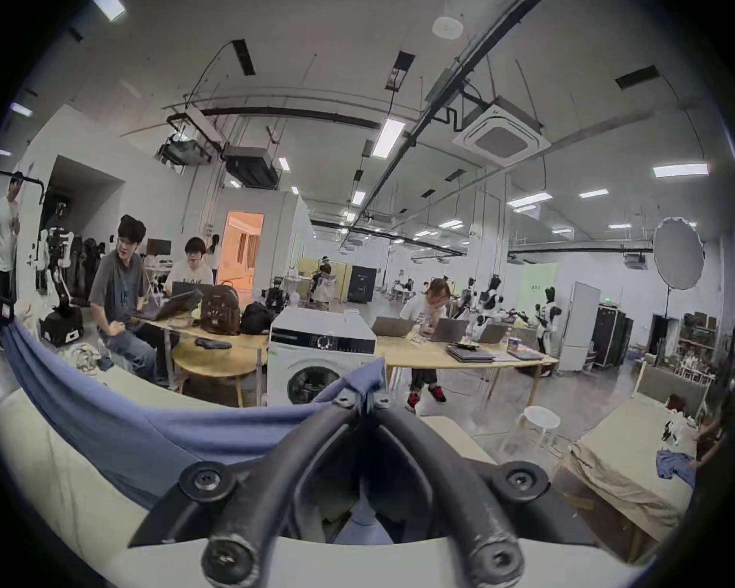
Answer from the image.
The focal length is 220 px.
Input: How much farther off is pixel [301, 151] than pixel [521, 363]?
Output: Pixel [301, 151] is farther by 475 cm.
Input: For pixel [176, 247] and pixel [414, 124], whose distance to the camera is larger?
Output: Pixel [176, 247] is farther.
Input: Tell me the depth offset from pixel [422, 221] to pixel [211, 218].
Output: Something like -366 cm.
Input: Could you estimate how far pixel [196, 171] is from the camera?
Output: 405 cm.
